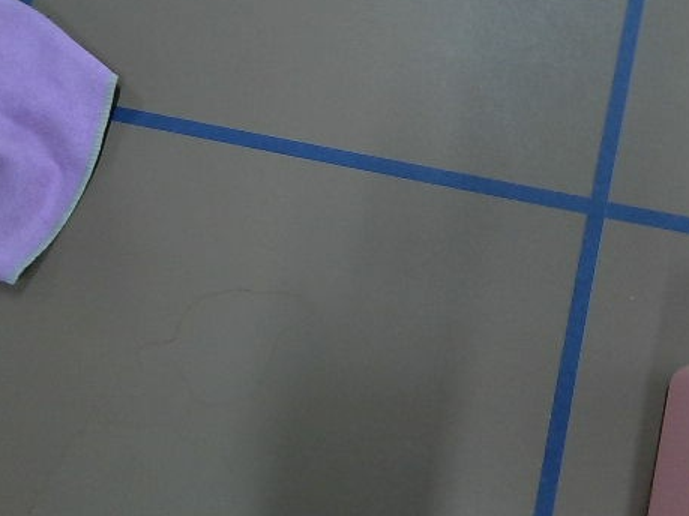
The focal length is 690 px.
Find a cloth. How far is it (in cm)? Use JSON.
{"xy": [12, 98], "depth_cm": 43.1}
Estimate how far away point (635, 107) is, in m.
0.427
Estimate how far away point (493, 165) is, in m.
0.427
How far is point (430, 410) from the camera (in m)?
0.400
